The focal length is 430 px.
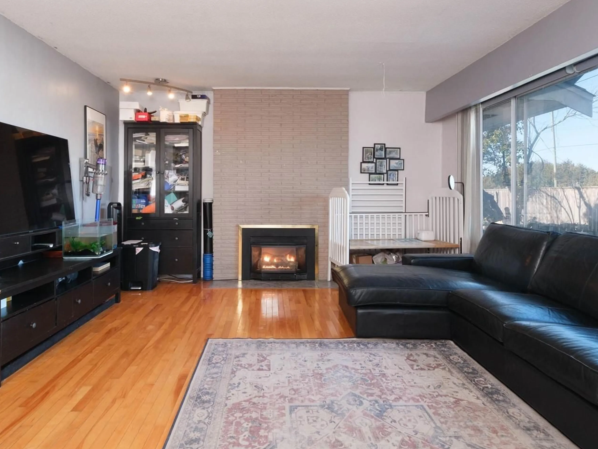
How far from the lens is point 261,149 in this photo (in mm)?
5753

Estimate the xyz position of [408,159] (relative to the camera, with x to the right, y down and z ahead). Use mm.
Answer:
(1547, -928, 6134)

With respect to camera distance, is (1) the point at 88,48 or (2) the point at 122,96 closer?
(1) the point at 88,48

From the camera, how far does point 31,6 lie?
120 inches

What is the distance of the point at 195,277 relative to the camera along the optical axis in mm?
5517

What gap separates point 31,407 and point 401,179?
508 centimetres

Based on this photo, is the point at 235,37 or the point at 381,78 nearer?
the point at 235,37

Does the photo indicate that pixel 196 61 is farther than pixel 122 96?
No

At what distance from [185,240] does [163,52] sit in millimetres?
2339

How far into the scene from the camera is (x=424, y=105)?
6095 mm

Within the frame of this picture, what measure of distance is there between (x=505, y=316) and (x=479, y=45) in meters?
2.77

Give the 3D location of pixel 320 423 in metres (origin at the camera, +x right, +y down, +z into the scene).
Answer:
(0.10, 0.95, 2.11)

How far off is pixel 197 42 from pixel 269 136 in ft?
6.57

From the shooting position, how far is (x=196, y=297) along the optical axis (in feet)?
15.8

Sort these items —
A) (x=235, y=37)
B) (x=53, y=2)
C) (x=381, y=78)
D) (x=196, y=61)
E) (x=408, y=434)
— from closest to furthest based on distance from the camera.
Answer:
(x=408, y=434), (x=53, y=2), (x=235, y=37), (x=196, y=61), (x=381, y=78)

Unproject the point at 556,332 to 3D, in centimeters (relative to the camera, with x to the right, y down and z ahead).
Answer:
(127, 53, 219)

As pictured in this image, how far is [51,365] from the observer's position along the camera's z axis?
282 centimetres

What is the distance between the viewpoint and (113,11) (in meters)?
3.18

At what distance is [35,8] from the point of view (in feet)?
10.1

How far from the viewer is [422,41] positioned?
3.95 metres

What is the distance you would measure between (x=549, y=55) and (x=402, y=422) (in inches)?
118

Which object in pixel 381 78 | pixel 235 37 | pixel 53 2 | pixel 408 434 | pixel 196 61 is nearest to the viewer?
pixel 408 434

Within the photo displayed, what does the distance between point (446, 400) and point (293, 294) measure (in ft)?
8.99
